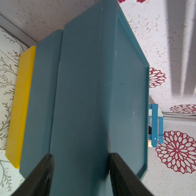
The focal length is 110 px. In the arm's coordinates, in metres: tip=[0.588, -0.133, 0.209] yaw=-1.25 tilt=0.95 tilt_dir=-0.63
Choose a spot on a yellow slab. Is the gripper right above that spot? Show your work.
Yellow slab: at (19, 108)
Going straight down, the gripper lands at: (84, 159)
Offset right in the picture ≈ -0.002 m
Offset up in the picture ≈ 0.034 m
Picture right, in the arm's axes = (cos(yaw), sin(yaw)) = (cos(-1.25), sin(-1.25)) = (0.315, -0.949)
Picture up, in the arm's axes = (-sin(yaw), cos(yaw)) = (0.949, 0.315)
Move = offset right × picture right + offset up × picture up = -0.002 × (0.315, -0.949) + 0.034 × (0.949, 0.315) = (0.032, 0.013) m
Goal = tip + move = (0.588, -0.133) + (0.032, 0.013) = (0.620, -0.120) m
Distance to move = √(0.032² + 0.013²) = 0.035 m
Lined up (within 0.02 m)? 0.035 ≥ 0.02, so no
